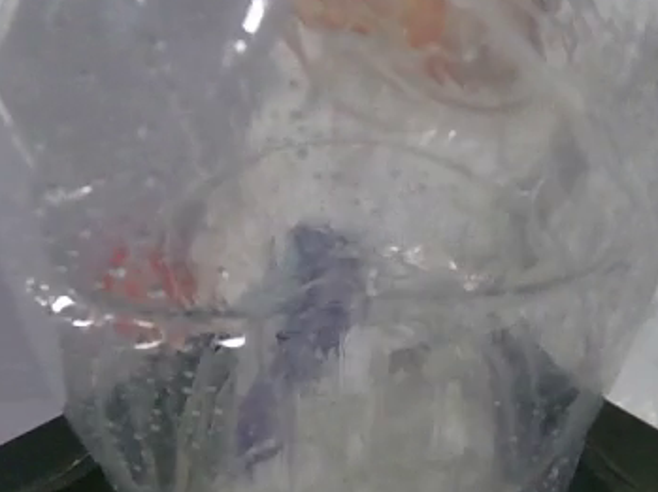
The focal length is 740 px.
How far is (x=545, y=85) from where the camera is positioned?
309mm

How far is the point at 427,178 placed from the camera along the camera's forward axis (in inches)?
11.94

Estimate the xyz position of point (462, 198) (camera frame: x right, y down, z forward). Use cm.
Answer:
(5.5, -1.9, 30.0)

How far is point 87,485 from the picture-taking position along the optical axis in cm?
8.3

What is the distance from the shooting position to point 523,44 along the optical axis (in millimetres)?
311

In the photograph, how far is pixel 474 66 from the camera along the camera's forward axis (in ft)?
1.016

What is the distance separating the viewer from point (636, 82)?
0.998 ft

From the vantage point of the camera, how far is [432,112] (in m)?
0.308

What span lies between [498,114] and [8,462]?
0.849 feet

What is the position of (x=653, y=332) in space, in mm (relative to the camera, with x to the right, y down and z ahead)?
(134, 36, 293)

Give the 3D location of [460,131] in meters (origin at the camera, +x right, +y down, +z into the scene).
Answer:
(0.056, -0.048, 0.306)

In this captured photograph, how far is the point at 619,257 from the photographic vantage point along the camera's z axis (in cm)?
30.4

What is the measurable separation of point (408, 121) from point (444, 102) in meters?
0.017

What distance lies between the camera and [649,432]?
0.087 m

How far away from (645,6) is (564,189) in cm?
8.7

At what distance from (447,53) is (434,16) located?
0.062ft

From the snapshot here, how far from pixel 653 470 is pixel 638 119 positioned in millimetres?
260
